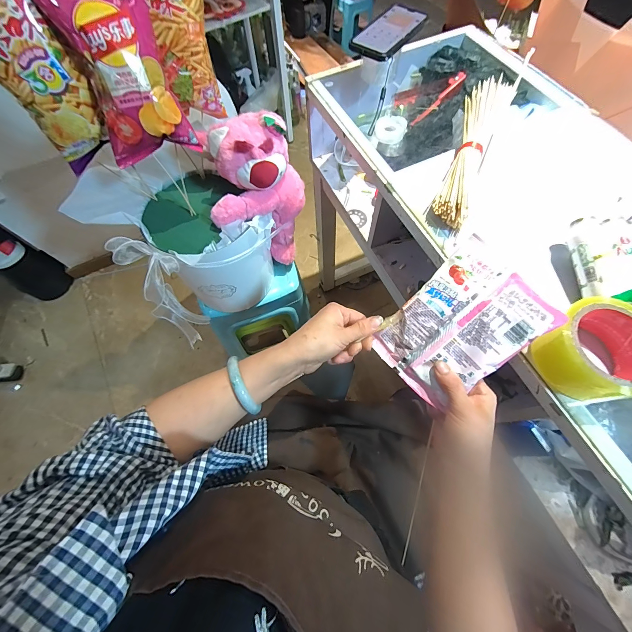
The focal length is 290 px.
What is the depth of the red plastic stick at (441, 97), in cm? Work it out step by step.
Edges: (460, 71), (412, 126)
Actual size ≈ 15.4 cm
Size in the image = √((460 - 412)² + (126 - 71)²) = 73 px
Distance = focal length × actual size / size in the image = 290 × 15.4 / 73 = 61.2 cm
